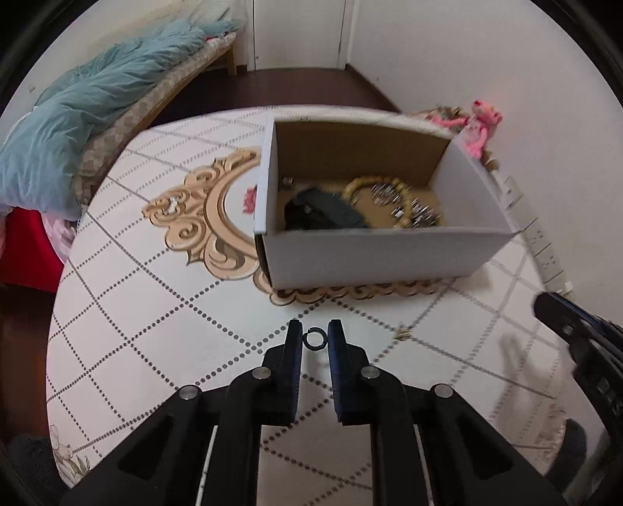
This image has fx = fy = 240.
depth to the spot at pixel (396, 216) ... 0.212 metres.
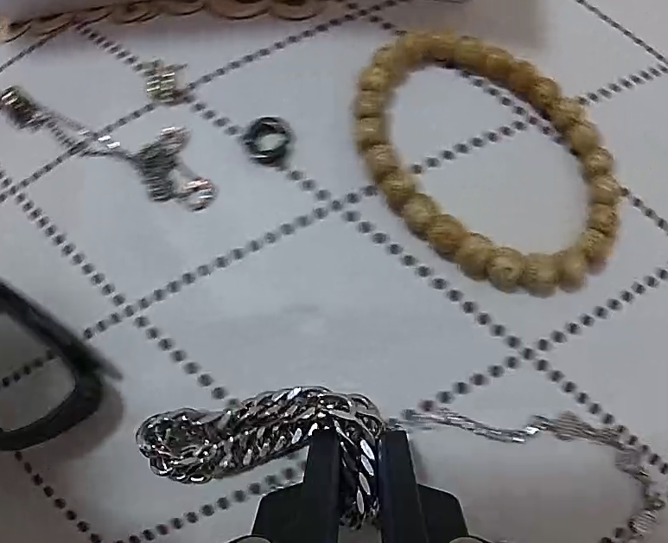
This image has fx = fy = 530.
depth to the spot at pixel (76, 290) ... 0.147 metres.
